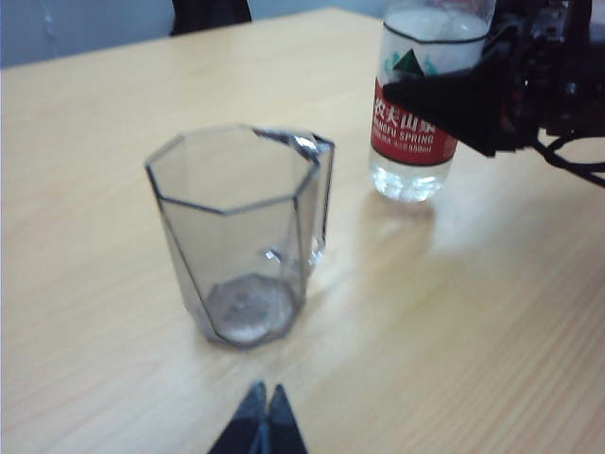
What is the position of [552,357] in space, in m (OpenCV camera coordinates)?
(0.137, 0.073, 0.245)

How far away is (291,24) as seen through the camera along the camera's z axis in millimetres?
816

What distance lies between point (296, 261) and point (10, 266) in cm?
21.2

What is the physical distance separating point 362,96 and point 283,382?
1.346ft

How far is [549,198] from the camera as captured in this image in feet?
1.229

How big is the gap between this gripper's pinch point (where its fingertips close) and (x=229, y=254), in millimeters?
105

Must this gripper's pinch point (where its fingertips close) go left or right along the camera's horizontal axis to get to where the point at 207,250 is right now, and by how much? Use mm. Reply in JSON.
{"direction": "left", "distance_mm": 37}

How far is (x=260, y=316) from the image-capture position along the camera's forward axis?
22.8 cm

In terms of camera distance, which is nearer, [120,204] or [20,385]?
[20,385]

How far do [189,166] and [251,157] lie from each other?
0.034 m

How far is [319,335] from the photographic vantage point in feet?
0.830

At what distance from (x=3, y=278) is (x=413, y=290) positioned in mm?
270

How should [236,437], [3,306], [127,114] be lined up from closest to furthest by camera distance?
[236,437] < [3,306] < [127,114]

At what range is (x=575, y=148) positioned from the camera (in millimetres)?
450

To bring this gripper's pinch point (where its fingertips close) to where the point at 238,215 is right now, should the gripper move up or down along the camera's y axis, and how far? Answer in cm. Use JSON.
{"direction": "up", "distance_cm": 4.3}

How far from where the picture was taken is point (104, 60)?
0.628m

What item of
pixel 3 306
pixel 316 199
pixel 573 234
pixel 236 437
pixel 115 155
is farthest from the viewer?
pixel 115 155

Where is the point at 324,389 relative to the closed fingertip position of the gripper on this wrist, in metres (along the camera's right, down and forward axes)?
(0.017, 0.047, 0.131)

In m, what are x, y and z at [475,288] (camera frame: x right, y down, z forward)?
(0.110, 0.040, 0.287)

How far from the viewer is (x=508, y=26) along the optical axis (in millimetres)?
259

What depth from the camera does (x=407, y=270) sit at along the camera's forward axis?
0.978ft

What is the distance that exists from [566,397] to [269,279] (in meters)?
0.167

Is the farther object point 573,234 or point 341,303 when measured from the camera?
point 573,234

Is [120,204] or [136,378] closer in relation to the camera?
[136,378]

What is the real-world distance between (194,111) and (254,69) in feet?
0.522

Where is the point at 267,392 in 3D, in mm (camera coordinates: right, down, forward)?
(-22, 86, 224)

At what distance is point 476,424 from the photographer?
0.213m
